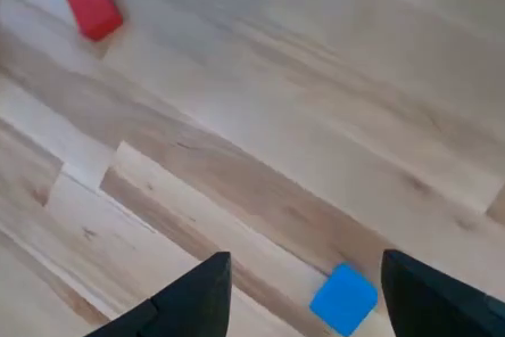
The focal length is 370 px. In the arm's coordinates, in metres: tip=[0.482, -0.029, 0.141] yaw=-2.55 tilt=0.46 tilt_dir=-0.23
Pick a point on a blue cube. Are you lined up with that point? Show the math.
Blue cube: pixel (345, 298)
Spot straight below the gripper: (360, 225)
Offset right in the image ≈ -0.006 m
Offset up in the image ≈ -0.041 m
Image right, in the arm's axes = (cos(yaw), sin(yaw)) = (cos(-2.55), sin(-2.55)) = (-0.830, -0.558)
Image up, in the arm's axes = (-sin(yaw), cos(yaw)) = (0.558, -0.830)
Move = offset right × image right + offset up × image up = -0.006 × (-0.830, -0.558) + (-0.041) × (0.558, -0.830) = (-0.018, 0.037) m
Target = tip + move = (0.482, -0.029) + (-0.018, 0.037) = (0.464, 0.008) m
Distance to move = √((-0.018)² + 0.037²) = 0.041 m
Lined up (within 0.02 m)? 0.041 ≥ 0.02, so no
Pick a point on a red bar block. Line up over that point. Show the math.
Red bar block: pixel (98, 15)
Spot straight below the gripper: (360, 225)
Offset right in the image ≈ -0.192 m
Offset up in the image ≈ 0.157 m
Image right, in the arm's axes = (cos(yaw), sin(yaw)) = (cos(-2.55), sin(-2.55)) = (-0.830, -0.558)
Image up, in the arm's axes = (-sin(yaw), cos(yaw)) = (0.558, -0.830)
Move = offset right × image right + offset up × image up = -0.192 × (-0.830, -0.558) + 0.157 × (0.558, -0.830) = (0.247, -0.023) m
Target = tip + move = (0.482, -0.029) + (0.247, -0.023) = (0.729, -0.052) m
Distance to move = √(0.247² + (-0.023)²) = 0.248 m
Lined up to begin with (within 0.02 m)? 0.248 ≥ 0.02, so no
